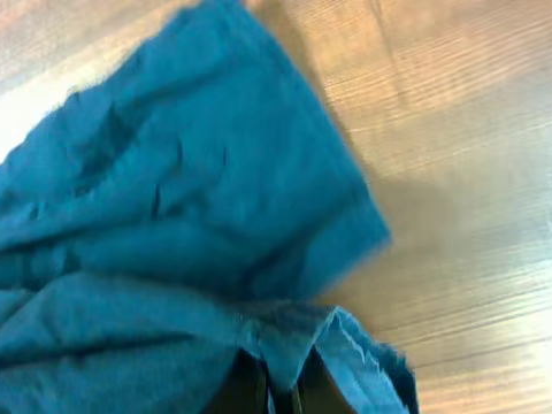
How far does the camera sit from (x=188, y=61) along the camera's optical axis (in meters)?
0.276

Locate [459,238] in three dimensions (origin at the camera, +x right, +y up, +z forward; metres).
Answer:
(0.120, -0.021, 0.240)

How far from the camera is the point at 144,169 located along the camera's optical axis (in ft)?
0.945

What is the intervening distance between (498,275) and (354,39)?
0.181 m

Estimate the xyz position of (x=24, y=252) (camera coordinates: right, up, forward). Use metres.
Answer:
(-0.213, -0.038, 0.319)

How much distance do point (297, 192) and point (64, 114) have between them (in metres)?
0.202

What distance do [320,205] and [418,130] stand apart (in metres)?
0.081

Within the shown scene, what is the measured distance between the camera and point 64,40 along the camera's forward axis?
1.009 feet

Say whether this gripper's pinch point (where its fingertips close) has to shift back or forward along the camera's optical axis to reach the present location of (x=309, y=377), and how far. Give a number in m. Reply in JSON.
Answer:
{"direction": "back", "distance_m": 0.030}

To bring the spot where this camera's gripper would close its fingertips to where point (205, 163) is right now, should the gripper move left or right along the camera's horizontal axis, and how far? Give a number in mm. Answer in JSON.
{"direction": "left", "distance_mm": 54}

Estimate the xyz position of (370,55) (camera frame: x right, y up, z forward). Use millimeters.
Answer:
(64, 101, 247)

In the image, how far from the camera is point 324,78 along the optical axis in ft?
0.839

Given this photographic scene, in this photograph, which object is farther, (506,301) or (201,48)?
(201,48)

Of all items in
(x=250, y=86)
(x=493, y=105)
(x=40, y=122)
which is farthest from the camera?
(x=40, y=122)

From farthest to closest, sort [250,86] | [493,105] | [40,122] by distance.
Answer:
[40,122] → [250,86] → [493,105]

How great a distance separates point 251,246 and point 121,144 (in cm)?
13.4

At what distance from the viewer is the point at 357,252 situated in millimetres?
255

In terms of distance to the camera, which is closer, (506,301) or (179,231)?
(506,301)

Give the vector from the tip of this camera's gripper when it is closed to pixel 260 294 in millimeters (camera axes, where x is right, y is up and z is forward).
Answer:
(-13, -30, 180)

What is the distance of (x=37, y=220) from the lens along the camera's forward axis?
0.314 m

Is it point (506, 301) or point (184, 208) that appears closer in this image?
point (506, 301)

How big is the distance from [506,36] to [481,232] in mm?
123

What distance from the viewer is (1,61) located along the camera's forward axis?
1.067 feet

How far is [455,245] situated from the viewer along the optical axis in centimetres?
24.0

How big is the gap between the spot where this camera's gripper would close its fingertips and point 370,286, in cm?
17.5

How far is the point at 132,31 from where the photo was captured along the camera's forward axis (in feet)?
0.955

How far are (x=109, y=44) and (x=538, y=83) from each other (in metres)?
0.307
